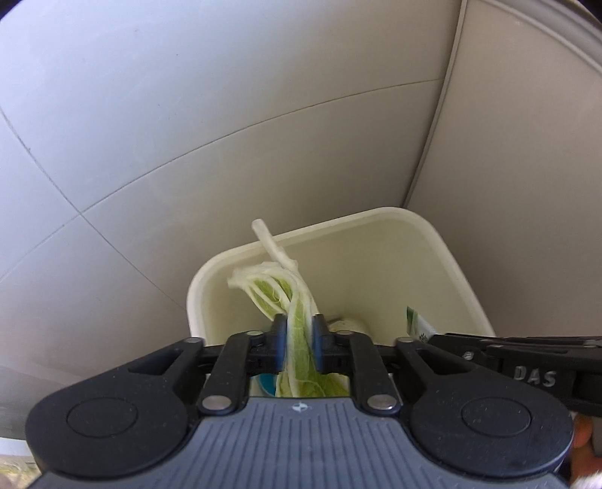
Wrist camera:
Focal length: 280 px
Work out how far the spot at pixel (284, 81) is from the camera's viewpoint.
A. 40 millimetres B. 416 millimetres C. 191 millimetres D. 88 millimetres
C. 191 millimetres
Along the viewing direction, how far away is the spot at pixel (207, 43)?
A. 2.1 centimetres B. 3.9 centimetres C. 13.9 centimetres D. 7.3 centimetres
C. 13.9 centimetres
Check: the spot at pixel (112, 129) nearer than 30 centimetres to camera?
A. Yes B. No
A. Yes
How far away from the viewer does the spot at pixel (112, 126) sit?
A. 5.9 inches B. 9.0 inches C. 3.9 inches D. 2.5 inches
A. 5.9 inches
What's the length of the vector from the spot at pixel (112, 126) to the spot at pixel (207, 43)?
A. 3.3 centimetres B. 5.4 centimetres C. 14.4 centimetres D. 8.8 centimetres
D. 8.8 centimetres
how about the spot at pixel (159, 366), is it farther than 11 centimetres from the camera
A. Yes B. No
B. No
